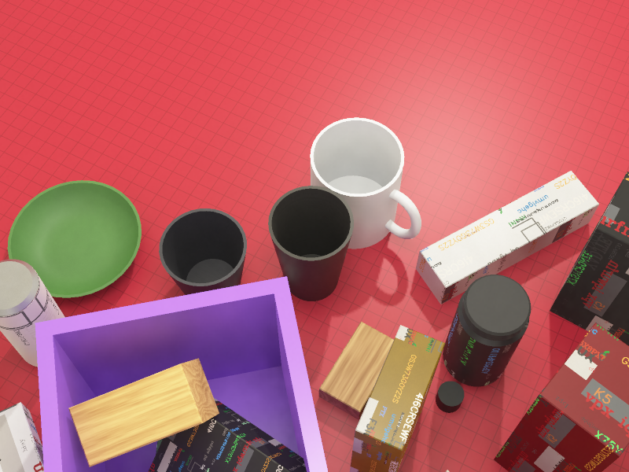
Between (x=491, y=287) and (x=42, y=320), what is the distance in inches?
15.33

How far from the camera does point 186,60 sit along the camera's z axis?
1033 mm

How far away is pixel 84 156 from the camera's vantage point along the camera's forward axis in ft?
3.183

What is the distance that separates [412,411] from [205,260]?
321 millimetres

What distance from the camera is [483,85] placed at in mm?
1014

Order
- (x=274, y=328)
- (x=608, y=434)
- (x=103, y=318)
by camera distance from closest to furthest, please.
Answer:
1. (x=608, y=434)
2. (x=103, y=318)
3. (x=274, y=328)

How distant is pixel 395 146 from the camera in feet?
2.828

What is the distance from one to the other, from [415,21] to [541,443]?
0.550 meters

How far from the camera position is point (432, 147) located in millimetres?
975

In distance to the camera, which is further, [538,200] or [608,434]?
[538,200]

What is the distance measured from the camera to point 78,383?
0.755 meters

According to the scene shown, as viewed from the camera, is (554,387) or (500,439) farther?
(500,439)

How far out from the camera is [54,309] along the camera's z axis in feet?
2.627

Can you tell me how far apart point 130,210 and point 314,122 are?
22.7 centimetres

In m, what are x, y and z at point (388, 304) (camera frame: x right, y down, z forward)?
(0.074, 0.068, 0.887)

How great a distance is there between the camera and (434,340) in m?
0.691

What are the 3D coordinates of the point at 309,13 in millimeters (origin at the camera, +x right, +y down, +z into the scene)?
(-6, -265, 1065)
